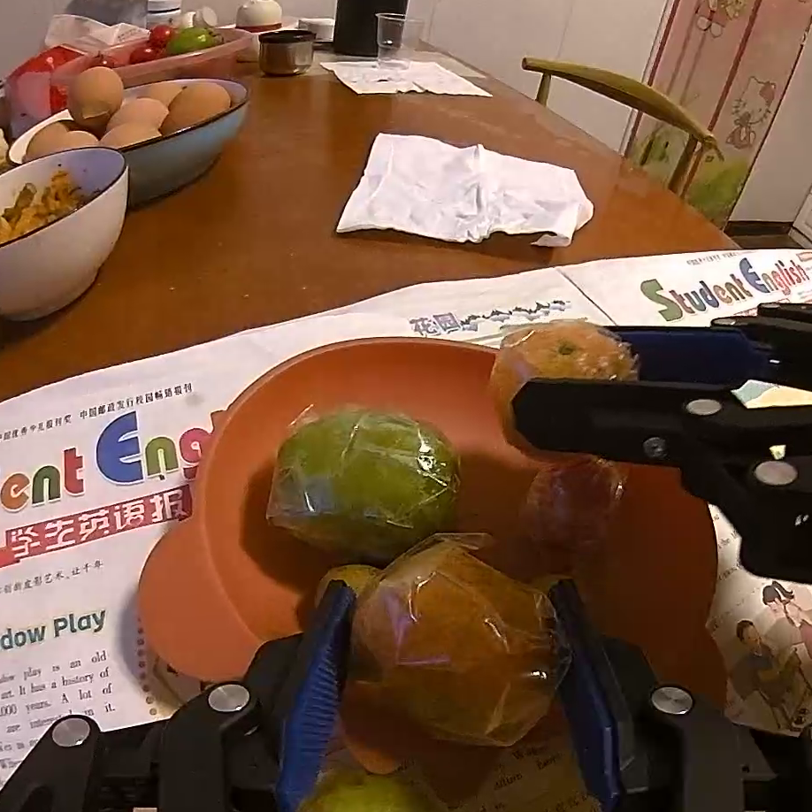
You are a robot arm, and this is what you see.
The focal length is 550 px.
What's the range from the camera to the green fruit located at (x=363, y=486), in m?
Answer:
0.137 metres
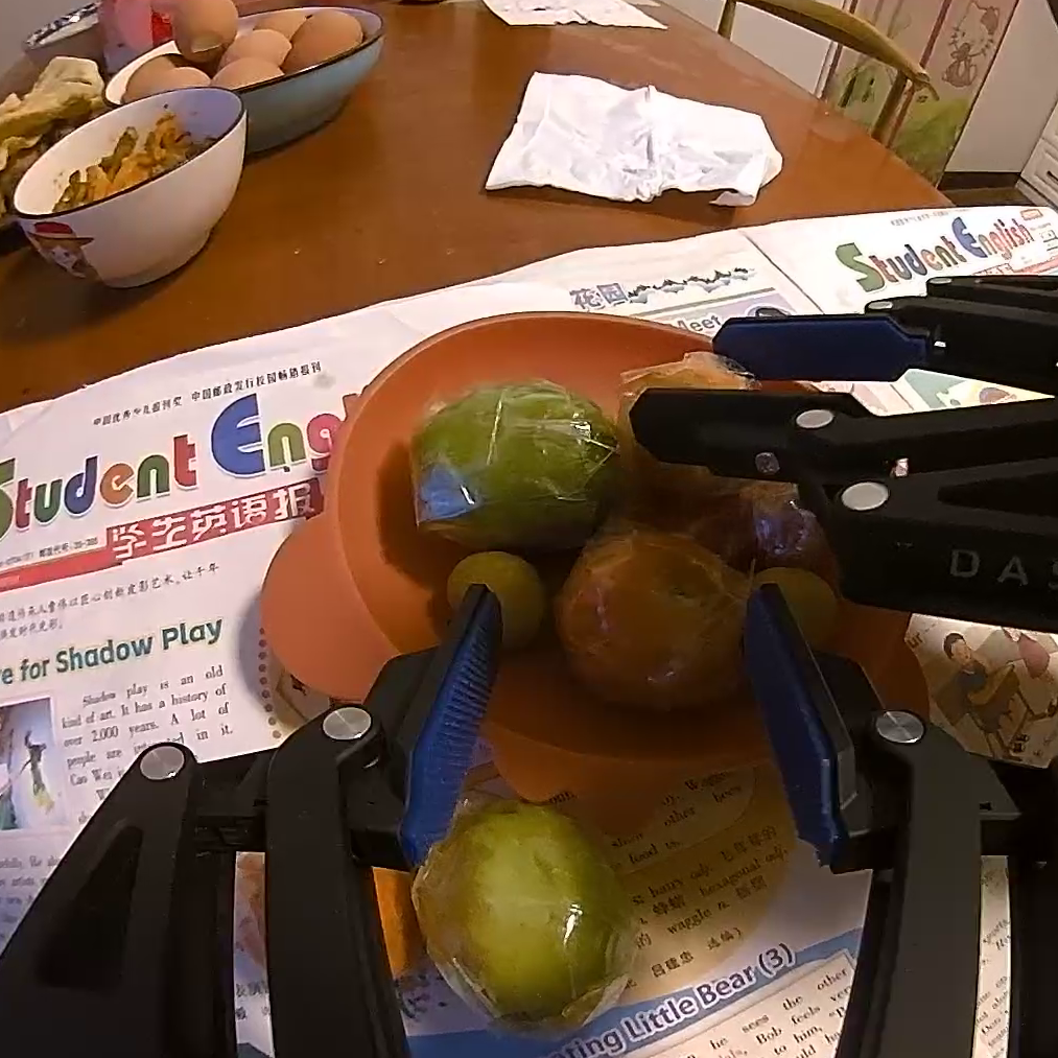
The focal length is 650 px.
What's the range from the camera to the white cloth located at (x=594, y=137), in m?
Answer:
0.341 metres
